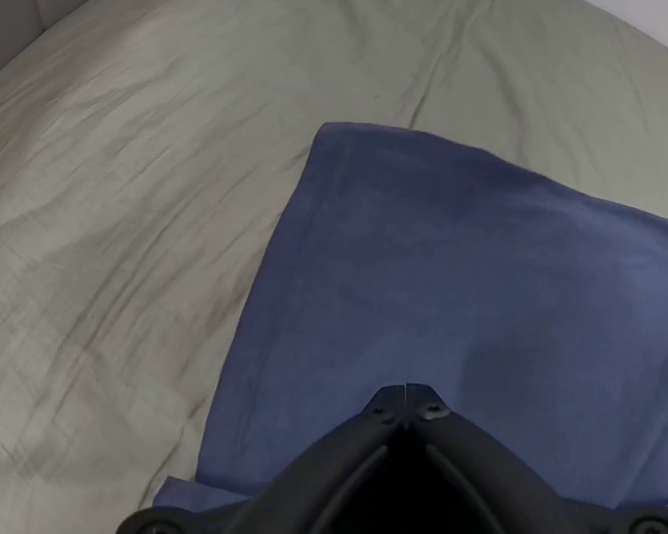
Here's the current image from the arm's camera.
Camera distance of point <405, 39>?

32.7 cm.

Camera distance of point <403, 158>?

23.6 cm.

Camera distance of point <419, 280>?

19.5 cm.

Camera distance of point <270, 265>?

19.7 cm.

